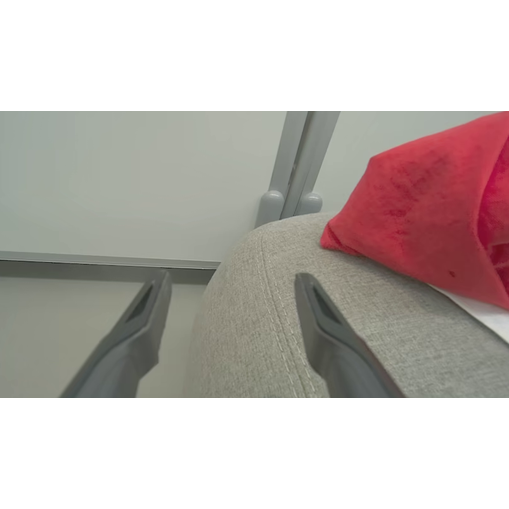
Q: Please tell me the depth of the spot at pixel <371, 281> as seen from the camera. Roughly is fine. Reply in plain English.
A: Around 0.18 m.
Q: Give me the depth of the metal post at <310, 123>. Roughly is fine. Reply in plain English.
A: 0.42 m.
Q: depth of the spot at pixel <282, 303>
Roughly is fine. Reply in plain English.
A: 0.17 m, roughly.
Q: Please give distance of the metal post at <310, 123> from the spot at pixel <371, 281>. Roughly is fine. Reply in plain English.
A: Estimated: 0.31 m.
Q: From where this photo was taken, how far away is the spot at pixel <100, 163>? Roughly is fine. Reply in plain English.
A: That's 0.42 m.
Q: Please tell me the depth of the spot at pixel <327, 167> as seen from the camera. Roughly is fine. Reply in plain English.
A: Approximately 0.45 m.
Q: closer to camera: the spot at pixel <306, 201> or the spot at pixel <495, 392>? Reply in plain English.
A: The spot at pixel <495, 392> is closer.
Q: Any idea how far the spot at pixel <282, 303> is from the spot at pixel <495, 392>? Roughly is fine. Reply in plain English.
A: 0.10 m or so.
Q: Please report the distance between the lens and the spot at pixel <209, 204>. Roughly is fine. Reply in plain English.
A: Close to 0.48 m.
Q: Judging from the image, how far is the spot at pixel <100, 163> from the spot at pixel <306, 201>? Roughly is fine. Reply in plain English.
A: approx 0.29 m
